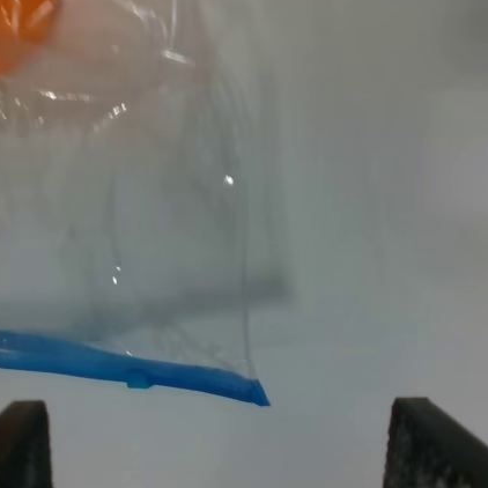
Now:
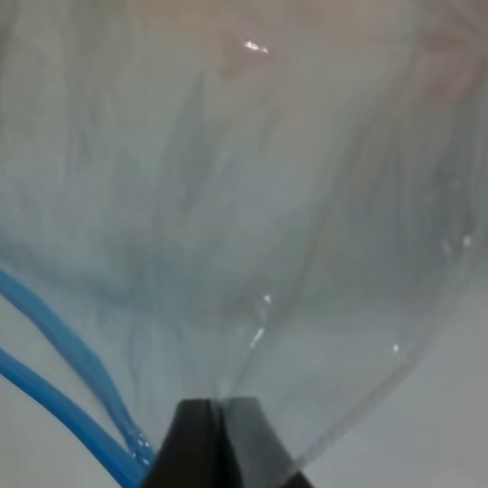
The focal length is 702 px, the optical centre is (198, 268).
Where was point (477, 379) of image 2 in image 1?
[203, 327]
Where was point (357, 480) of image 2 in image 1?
[165, 395]
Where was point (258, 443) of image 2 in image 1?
on the gripper
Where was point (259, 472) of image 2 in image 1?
on the gripper
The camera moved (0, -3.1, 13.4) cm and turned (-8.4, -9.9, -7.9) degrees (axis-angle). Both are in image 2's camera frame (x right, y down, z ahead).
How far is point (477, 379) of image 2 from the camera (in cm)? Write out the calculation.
Match in image 1: (203, 327)
Lens distortion: small
Corrected for the turn = (203, 327) rotated by (8.4, 9.9, 7.9) degrees = (324, 233)
Disparity in x = 324 − 477 = -153 px
Pixels from centre = 324 − 198 = 126 px
Depth = (focal length × move right − pixels from centre × move ahead) / disparity = (702 × 0 − 126 × 13.4) / (-153) = (0 − 1688.4) / (-153) = -1688.4 / (-153) = 11.0 cm
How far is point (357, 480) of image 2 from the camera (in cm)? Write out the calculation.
Match in image 1: (165, 395)
Lens distortion: small
Corrected for the turn = (165, 395) rotated by (8.4, 9.9, 7.9) degrees = (276, 294)
Disparity in y = 294 − 480 = -186 px
Pixels from centre = 294 − 268 = 26 px
Depth = (focal length × move down − pixels from centre × move ahead) / disparity = (702 × (-3.1) − 26 × 13.4) / (-186) = (-2176.2 − 348.4) / (-186) = -2524.6 / (-186) = 13.6 cm
